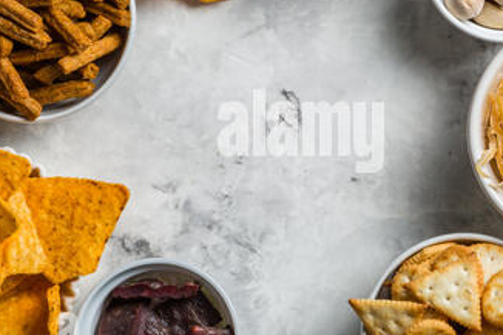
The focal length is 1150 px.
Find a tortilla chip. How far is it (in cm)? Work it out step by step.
Location: (74, 221)
Opposite edges: (64, 281), (81, 179)
Apparent span = √((81 − 64)² + (281 − 179)²) = 103 px
Actual span ≈ 5.2 cm
Distance = focal length × actual span ÷ apparent span = 1150 × 5.2 ÷ 103 = 58.1 cm
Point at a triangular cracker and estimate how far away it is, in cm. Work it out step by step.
Location: (386, 320)
Opposite edges: (357, 314), (417, 320)
Apparent span = √((417 − 357)² + (320 − 314)²) = 60 px
Actual span ≈ 2.9 cm
Distance = focal length × actual span ÷ apparent span = 1150 × 2.9 ÷ 60 = 55.6 cm
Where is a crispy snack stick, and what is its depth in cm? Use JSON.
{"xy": [5, 27], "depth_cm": 56.8}
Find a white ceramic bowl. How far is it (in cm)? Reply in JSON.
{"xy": [472, 240], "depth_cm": 57.9}
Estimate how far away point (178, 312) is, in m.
0.582
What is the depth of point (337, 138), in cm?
62.1
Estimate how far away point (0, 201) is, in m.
0.559
